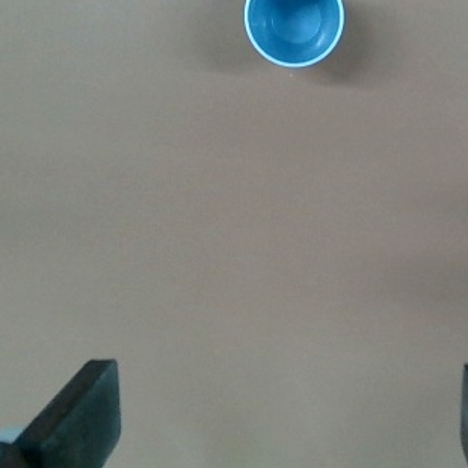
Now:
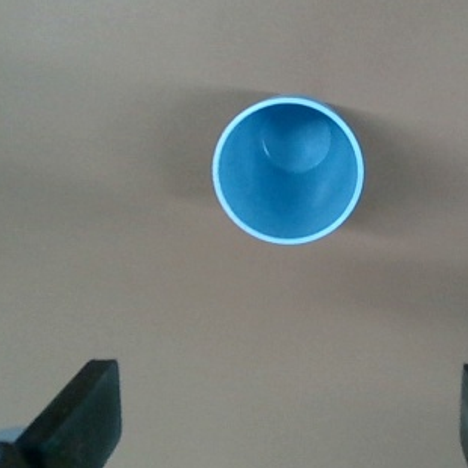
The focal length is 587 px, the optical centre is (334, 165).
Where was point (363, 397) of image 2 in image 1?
[358, 218]
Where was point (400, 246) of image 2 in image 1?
[377, 96]
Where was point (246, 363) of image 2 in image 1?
[270, 197]
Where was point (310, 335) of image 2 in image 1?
[316, 171]
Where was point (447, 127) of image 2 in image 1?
[404, 3]
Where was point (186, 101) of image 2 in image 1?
out of view
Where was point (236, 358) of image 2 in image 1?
[262, 194]
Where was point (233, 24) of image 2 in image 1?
out of view
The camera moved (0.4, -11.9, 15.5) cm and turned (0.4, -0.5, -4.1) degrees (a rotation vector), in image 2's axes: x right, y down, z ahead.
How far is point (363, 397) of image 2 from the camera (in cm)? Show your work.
Same point in image 1: (358, 218)
Lens distortion: small
With the camera's turn undone = (358, 218) rotated by (-0.4, 0.5, 4.1) degrees = (359, 224)
Parallax in y = 224 − 397 = -173 px
Pixels from centre = 224 − 165 = 59 px
Depth = (focal length × move down − pixels from centre × move ahead) / parallax = (587 × (-11.9) − 59 × 15.5) / (-173) = (-6985.3 − 914.5) / (-173) = -7899.8 / (-173) = 45.7 cm
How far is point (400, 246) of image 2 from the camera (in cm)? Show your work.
Same point in image 1: (377, 96)
Lens distortion: small
With the camera's turn undone = (377, 96) rotated by (-0.4, 0.5, 4.1) degrees = (387, 104)
Parallax in y = 104 − 246 = -142 px
Pixels from centre = 104 − 165 = -61 px
Depth = (focal length × move down − pixels from centre × move ahead) / parallax = (587 × (-11.9) − (-61) × 15.5) / (-142) = (-6985.3 − (-945.5)) / (-142) = -6039.8 / (-142) = 42.5 cm
